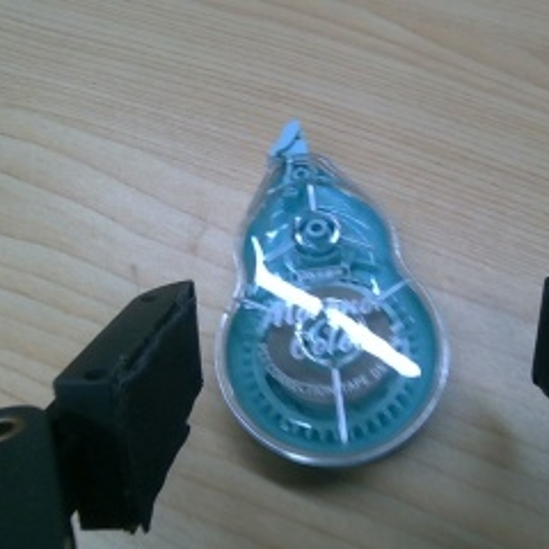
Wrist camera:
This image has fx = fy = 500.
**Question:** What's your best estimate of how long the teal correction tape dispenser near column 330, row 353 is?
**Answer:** 6.9 cm.

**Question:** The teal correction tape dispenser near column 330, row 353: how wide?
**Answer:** 4.9 cm.

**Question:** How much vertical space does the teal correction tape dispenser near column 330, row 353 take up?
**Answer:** 1.7 cm.

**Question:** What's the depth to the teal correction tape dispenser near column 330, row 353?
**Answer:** 10.7 cm.

